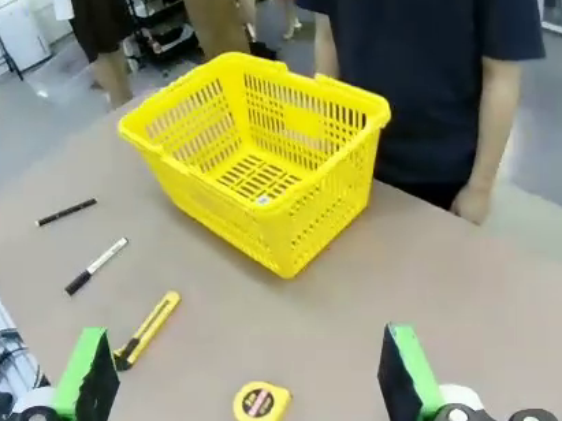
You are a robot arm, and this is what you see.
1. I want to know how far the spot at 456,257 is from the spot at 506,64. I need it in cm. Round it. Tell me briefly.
The Euclidean distance from the spot at 456,257 to the spot at 506,64 measures 32 cm.
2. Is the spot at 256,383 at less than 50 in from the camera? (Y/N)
Y.
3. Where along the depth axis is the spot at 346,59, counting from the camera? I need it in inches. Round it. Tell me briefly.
The spot at 346,59 sits 35 in from the camera.
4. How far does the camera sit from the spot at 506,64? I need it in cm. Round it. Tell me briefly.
The spot at 506,64 lies at roughly 73 cm from the camera.
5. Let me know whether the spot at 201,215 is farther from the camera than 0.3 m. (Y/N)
Y.
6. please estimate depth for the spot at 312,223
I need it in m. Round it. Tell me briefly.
Along the camera's viewing axis, the spot at 312,223 is 0.66 m out.
